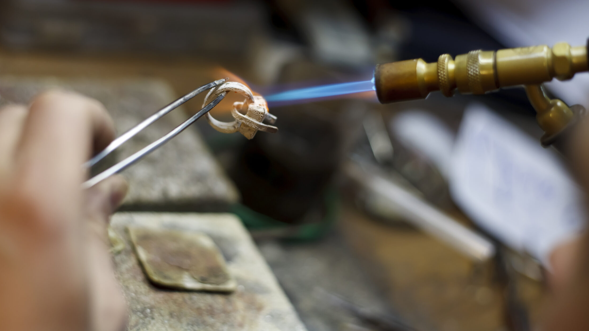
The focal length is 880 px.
The depth of the brass torch nozzle seen at (478, 71) is 33.1 cm.
The distance of the flat metal plate seen at (181, 259) from the metal tweezers seen at (155, 143) is about 6.6 cm.
The scene depth at the metal tweezers seen at (155, 143) is 34.2 cm.
